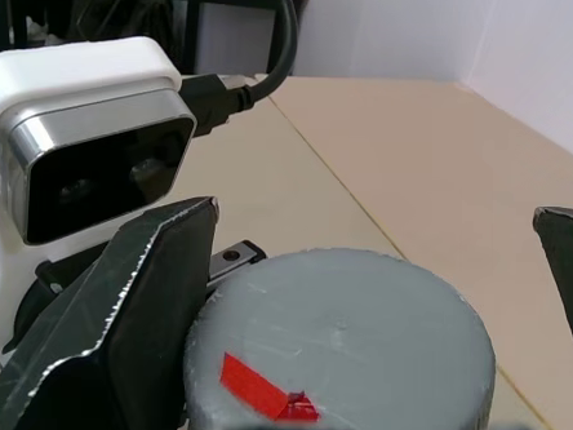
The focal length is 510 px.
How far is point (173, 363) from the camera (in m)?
0.071
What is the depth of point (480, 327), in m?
0.086
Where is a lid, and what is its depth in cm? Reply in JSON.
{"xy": [336, 358], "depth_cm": 7.7}
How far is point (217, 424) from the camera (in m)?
0.065
